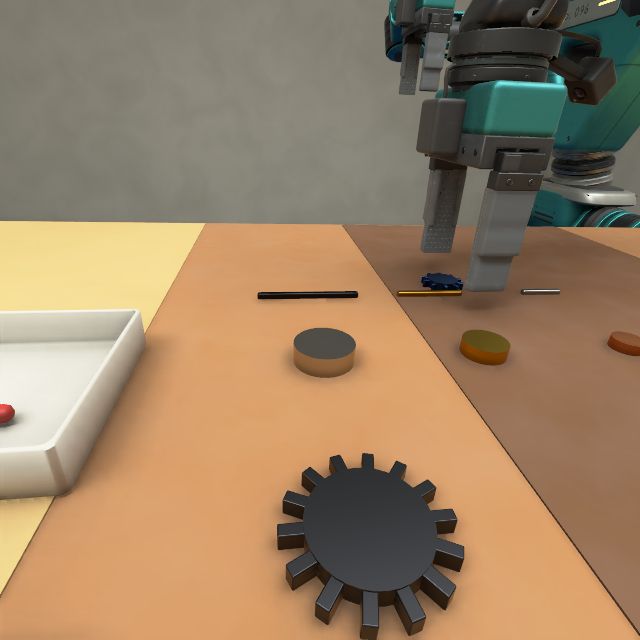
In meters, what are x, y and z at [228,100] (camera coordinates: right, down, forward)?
(-0.722, -1.732, 3.078)

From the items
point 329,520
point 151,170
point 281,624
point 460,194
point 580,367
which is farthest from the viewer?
point 151,170

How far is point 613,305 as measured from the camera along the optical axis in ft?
1.05

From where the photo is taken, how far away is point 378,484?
143 mm

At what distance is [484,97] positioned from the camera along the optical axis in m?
0.24

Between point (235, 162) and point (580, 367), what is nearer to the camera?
point (580, 367)

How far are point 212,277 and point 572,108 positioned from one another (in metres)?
0.76

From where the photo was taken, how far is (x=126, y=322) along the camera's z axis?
22.8 cm

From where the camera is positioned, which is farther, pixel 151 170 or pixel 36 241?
pixel 151 170

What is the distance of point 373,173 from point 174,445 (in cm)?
361.3

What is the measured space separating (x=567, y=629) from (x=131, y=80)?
12.190 feet

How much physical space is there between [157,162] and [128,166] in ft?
0.77

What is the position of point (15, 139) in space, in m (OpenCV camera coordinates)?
(-2.355, -1.396, 3.017)

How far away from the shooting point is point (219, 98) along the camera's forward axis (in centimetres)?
306.4

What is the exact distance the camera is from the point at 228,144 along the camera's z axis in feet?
10.56

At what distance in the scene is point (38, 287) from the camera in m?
0.30

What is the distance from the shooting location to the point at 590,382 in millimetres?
219

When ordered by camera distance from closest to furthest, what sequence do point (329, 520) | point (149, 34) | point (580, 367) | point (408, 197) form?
point (329, 520) → point (580, 367) → point (149, 34) → point (408, 197)

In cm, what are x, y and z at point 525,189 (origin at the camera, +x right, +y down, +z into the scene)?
(13.3, -8.4, 25.2)

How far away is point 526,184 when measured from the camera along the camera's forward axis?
0.25 m

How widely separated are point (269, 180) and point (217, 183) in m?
0.44

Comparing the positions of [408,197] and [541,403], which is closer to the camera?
[541,403]

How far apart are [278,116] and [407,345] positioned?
11.121 feet
